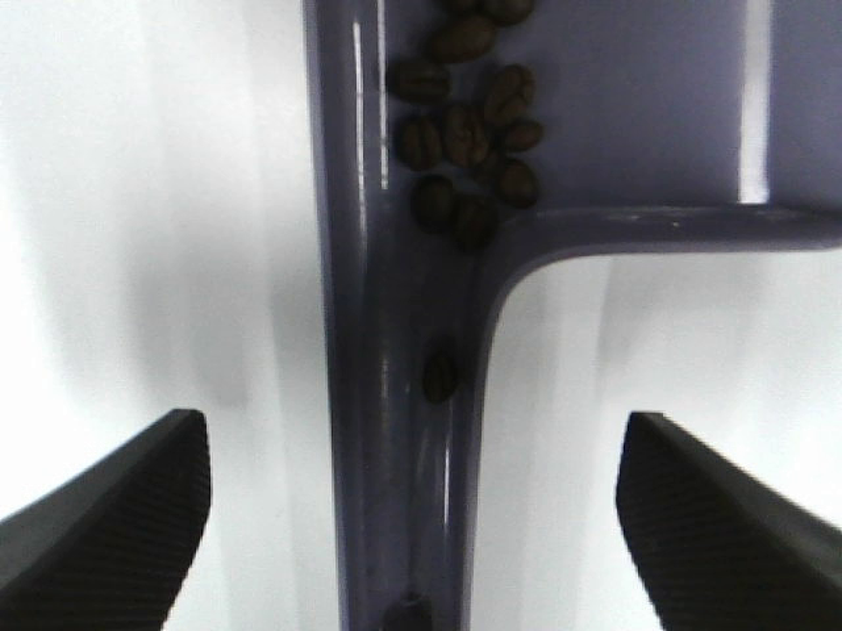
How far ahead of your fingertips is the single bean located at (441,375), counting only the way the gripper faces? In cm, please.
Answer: ~5 centimeters
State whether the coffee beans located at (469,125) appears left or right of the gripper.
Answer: right
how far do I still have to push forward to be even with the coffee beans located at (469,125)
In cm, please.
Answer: ~5 centimeters
